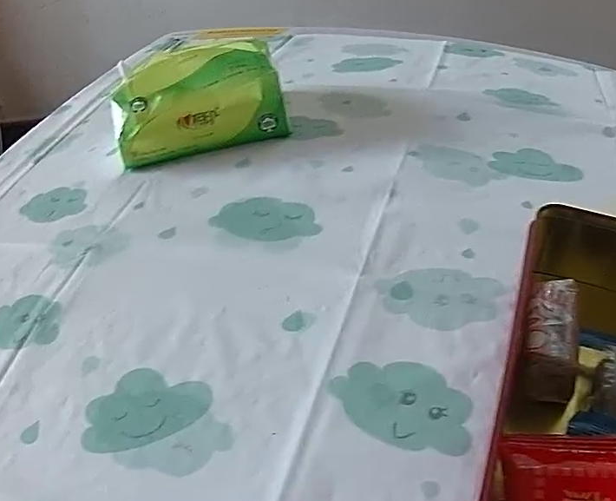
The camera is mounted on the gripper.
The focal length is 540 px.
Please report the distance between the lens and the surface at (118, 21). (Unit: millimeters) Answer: About 1447mm from the camera.
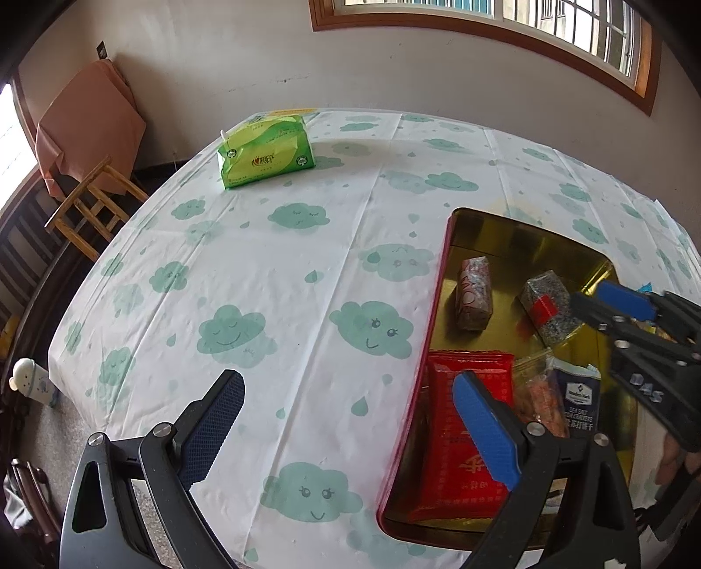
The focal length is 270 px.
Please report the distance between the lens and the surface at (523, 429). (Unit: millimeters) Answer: About 66mm from the camera.
